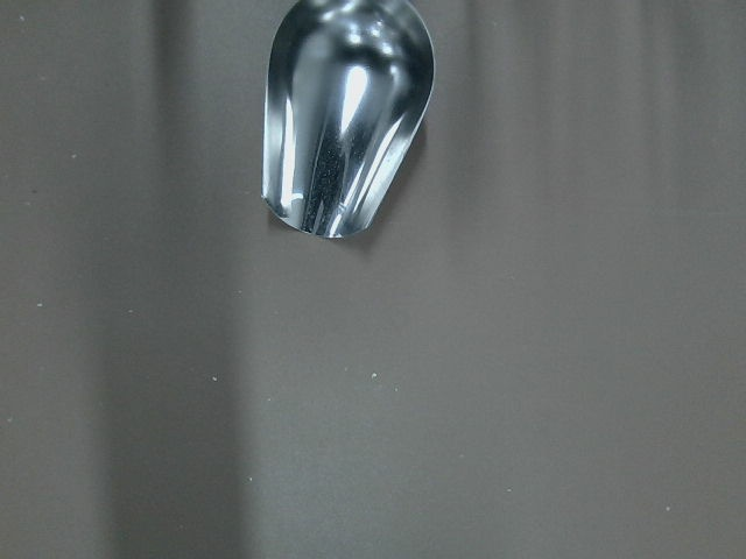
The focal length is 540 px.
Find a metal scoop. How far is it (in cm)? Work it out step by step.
Pixel: (351, 75)
Edges: (266, 112), (418, 122)
Size in the image = √((418 - 266)² + (122 - 112)²) = 152 px
Actual size ≈ 8.8 cm
Distance = focal length · actual size / size in the image = 540 · 8.8 / 152 = 31.3 cm
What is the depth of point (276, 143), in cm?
31.5
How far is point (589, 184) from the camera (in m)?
0.356
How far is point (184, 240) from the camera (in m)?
0.336
